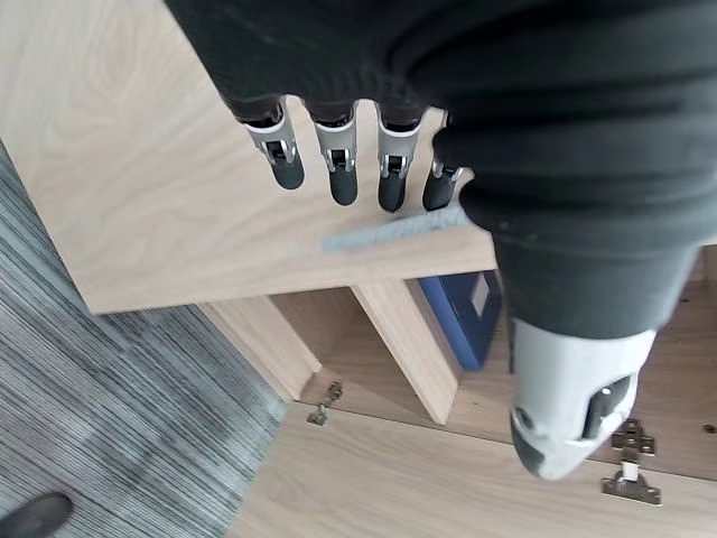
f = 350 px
Query: Between the spot at pixel [62, 369] and the spot at pixel [425, 483], what's the distance?
A) 35.3 cm
B) 60.0 cm
Result: B)
Query: At what distance from the camera does the spot at pixel [436, 340] appear?
A) 106.4 cm
B) 30.8 cm
C) 16.6 cm
D) 57.2 cm
Result: D)
Query: The spot at pixel [424, 345] further away than the spot at pixel [261, 373]?
A) Yes
B) No
Result: B)
